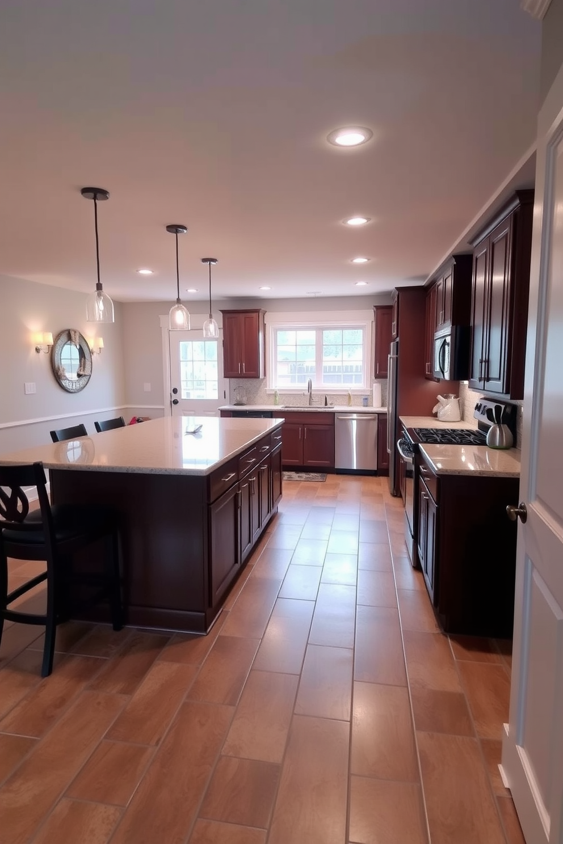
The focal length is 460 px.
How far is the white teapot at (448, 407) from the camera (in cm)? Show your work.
Edge pixels: (432, 410), (461, 410)
Actual size ≈ 27.2 cm
Size in the image = 461 - 432 = 29 px
Distance from the camera = focal length · actual size / size in the image = 460 · 27.2 / 29 = 431.4 cm
